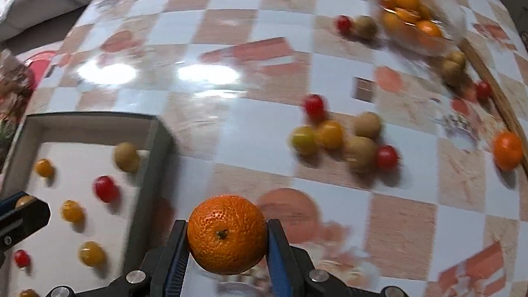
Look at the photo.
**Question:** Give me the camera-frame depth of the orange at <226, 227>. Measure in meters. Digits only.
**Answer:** 0.101

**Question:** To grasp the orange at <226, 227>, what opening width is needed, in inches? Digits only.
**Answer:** 1.3

